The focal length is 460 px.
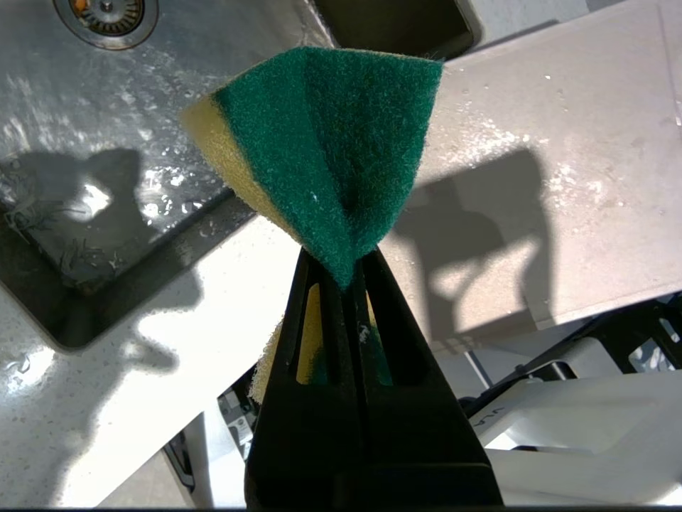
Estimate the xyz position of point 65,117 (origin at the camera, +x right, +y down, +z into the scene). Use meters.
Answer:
(-0.273, -0.137, 0.435)

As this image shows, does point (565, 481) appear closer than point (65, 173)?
Yes

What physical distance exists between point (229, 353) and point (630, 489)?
0.912 feet

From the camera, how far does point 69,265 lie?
0.43 m

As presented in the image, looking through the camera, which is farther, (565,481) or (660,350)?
(660,350)

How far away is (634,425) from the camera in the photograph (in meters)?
0.30

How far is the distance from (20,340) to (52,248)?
139 mm

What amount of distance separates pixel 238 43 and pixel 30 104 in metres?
0.23

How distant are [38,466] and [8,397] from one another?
57 mm

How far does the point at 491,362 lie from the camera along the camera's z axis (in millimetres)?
900

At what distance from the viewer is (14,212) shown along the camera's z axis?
40.5 centimetres

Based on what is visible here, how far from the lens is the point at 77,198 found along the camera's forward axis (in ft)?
1.44

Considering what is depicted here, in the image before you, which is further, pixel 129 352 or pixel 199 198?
pixel 199 198

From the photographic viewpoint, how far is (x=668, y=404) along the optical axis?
11.87 inches

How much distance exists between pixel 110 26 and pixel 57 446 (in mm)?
403

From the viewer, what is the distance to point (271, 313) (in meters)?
0.40

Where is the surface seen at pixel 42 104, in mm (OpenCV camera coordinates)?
(-291, -148, 425)

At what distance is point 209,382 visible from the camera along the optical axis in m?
0.37

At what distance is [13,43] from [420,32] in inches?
15.58

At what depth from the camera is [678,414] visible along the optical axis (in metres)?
0.28

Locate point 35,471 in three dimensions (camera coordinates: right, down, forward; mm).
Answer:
(-225, 158, 316)
